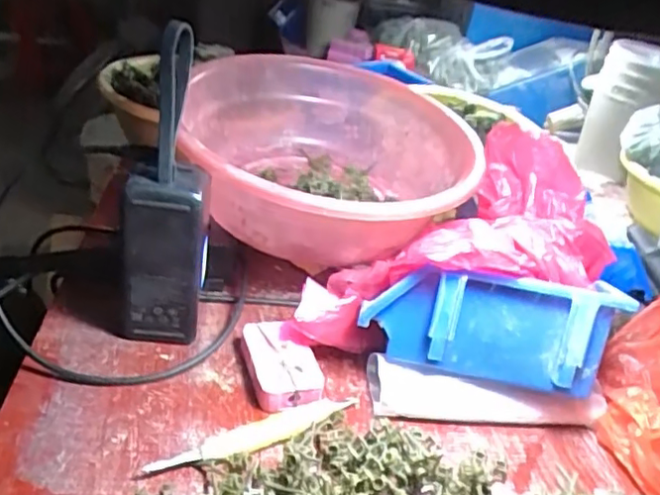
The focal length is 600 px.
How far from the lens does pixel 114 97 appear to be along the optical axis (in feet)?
2.082

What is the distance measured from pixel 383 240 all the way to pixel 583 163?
646 mm

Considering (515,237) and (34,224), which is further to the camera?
(34,224)

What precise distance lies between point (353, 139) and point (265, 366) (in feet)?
0.966

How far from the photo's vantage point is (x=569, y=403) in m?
0.452

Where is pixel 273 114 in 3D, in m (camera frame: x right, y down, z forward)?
(-0.058, -0.135, 0.607)

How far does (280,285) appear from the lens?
1.803 feet

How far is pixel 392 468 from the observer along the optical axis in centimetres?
35.3

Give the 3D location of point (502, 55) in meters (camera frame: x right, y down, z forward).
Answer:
(0.329, -0.365, 1.142)

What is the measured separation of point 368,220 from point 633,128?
569mm

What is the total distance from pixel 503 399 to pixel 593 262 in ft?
0.403

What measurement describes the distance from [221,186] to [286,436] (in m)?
0.178

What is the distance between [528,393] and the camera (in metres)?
0.439

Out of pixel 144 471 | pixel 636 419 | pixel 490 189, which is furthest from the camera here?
pixel 490 189

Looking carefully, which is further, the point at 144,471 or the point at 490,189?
the point at 490,189

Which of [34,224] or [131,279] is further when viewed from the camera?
[34,224]

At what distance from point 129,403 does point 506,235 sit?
280 millimetres

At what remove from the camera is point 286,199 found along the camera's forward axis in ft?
1.322

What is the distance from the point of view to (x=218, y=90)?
537mm

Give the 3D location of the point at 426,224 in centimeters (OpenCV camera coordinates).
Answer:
(7.2, -1.7, 44.8)

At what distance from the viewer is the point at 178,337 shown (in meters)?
0.449

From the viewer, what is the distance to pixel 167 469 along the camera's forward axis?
36.1cm

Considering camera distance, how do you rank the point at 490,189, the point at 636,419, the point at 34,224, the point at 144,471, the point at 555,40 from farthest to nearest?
the point at 34,224 → the point at 555,40 → the point at 490,189 → the point at 636,419 → the point at 144,471
